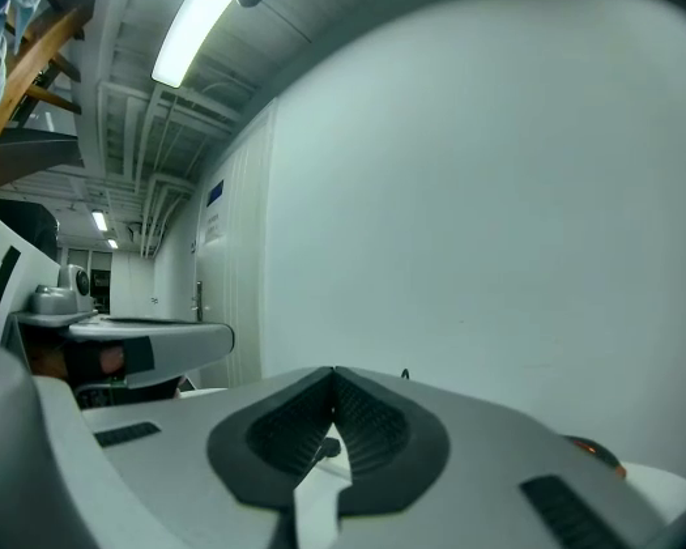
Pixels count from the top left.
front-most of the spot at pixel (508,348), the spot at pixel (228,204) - the spot at pixel (508,348)
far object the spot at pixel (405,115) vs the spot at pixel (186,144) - the spot at pixel (186,144)
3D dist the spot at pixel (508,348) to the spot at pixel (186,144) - 2271 millimetres
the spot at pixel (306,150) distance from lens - 615 millimetres
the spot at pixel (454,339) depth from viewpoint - 344 millimetres
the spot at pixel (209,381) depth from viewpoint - 966 millimetres
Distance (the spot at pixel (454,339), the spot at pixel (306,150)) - 707 millimetres
